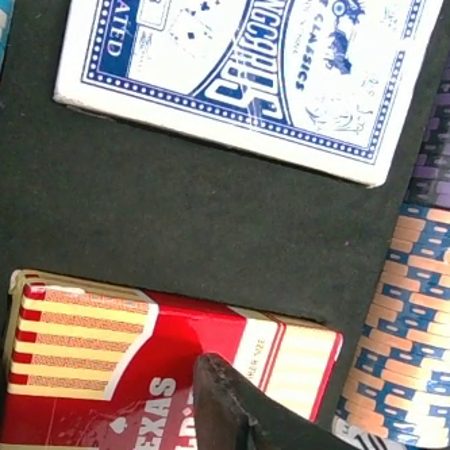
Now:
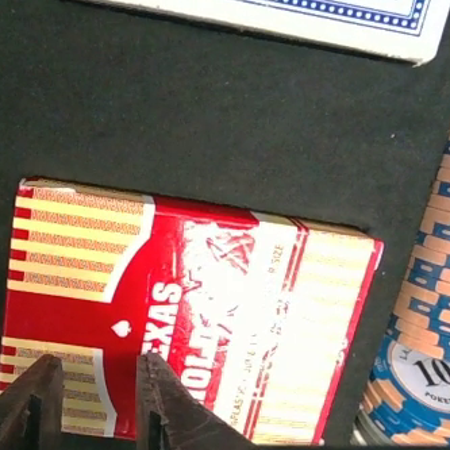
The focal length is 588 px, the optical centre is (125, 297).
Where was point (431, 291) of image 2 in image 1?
[377, 377]
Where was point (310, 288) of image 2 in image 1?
[282, 376]
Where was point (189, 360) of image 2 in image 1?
[178, 449]
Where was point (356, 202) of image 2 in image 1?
[315, 298]
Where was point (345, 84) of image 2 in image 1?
[311, 198]
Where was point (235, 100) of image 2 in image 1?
[220, 208]
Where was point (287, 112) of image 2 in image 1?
[262, 220]
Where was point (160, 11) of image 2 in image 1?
[162, 128]
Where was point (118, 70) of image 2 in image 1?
[117, 176]
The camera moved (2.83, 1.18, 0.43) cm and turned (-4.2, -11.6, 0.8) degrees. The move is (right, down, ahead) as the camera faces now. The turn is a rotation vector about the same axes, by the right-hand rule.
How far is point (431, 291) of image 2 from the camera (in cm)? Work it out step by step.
Match in image 1: (377, 377)
Lens distortion: small
Without the rotation = (377, 377) rotated by (4.2, 11.6, -0.8) degrees = (532, 335)
Shift in x = 532 - 431 = 101 px
Pixels from centre = 532 - 125 = 407 px
Depth = (focal length * move right - pixels from centre * move ahead) / shift = (588 * 2.83 - 407 * 0.43) / 101 = (1664.04 - 175.01) / 101 = 1489.03 / 101 = 14.7 cm
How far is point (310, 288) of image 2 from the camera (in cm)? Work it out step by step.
Match in image 1: (282, 376)
Lens distortion: small
Without the rotation = (282, 376) rotated by (4.2, 11.6, -0.8) degrees = (418, 334)
Shift in x = 418 - 310 = 108 px
Pixels from centre = 418 - 125 = 293 px
Depth = (focal length * move right - pixels from centre * move ahead) / shift = (588 * 2.83 - 293 * 0.43) / 108 = (1664.04 - 125.99) / 108 = 1538.05 / 108 = 14.2 cm
